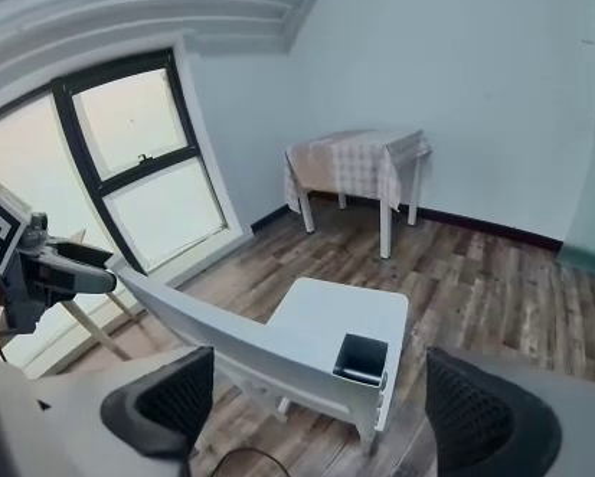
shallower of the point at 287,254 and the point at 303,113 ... the point at 287,254
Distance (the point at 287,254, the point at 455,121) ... 156 cm
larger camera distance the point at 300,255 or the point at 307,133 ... the point at 307,133
